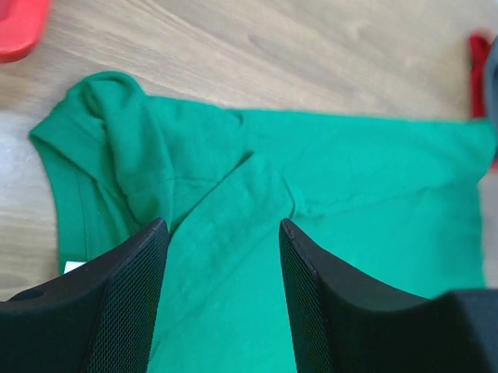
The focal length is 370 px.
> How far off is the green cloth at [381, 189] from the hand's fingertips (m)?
0.310 meters
